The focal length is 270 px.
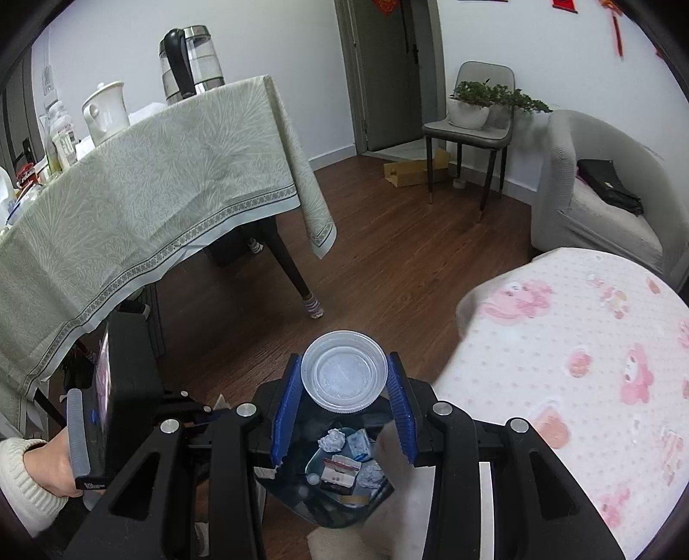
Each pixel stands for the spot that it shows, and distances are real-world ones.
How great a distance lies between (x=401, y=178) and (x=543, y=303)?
4.971ft

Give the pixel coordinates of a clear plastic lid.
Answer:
(342, 371)

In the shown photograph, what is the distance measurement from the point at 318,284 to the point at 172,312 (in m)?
0.68

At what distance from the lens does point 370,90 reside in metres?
1.79

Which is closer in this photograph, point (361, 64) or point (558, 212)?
point (558, 212)

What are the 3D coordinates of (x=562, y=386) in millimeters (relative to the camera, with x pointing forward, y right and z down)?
(125, 149, 65)

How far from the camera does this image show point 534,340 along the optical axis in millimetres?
155

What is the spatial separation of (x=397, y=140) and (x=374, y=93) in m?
0.58

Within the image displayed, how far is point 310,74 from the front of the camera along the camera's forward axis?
1.46 meters

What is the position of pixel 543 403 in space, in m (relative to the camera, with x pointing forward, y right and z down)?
(0.122, 0.128, 0.072)

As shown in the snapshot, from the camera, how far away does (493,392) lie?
136 millimetres

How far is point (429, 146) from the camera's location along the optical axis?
3.807 ft

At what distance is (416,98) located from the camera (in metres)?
2.12

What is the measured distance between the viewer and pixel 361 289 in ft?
3.13

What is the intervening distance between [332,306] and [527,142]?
4.622ft

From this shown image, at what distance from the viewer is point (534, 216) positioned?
848 millimetres

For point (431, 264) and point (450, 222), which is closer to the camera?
point (431, 264)

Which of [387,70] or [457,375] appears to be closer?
[457,375]
